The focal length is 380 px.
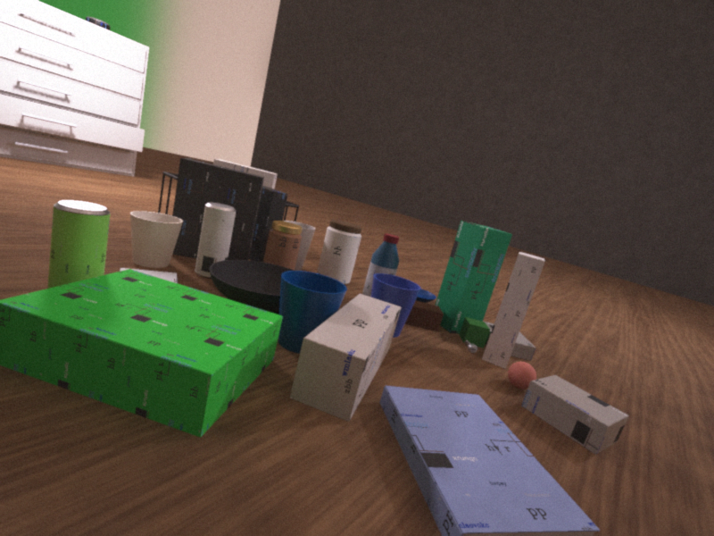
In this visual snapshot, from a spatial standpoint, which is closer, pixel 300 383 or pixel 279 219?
pixel 300 383

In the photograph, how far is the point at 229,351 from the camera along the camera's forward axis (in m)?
0.351

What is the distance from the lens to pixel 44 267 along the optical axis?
0.574 meters

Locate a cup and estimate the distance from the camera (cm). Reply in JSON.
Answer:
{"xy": [153, 238], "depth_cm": 66.6}

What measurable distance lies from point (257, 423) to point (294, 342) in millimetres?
155

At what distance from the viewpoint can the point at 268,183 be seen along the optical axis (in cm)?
107.2

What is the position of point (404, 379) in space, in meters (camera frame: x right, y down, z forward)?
(0.064, 0.149, 0.514)

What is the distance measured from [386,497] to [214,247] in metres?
0.520

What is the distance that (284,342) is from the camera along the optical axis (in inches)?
20.17

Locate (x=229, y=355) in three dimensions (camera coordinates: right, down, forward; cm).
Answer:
(-11.4, 7.8, 34.5)

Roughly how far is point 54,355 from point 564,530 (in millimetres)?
442

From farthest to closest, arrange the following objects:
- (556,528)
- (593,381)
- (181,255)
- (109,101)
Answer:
1. (109,101)
2. (181,255)
3. (593,381)
4. (556,528)

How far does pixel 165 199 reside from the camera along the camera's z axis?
1.405 meters

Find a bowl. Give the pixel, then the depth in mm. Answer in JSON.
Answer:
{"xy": [251, 280], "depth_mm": 703}

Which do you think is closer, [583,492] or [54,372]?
[54,372]

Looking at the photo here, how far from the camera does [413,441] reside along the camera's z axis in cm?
35.4

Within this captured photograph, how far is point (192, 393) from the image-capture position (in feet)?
1.035

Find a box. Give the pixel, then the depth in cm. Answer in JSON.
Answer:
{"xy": [344, 355], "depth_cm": 38.3}

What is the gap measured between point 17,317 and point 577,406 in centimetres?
59.5

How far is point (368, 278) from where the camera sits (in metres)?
0.763
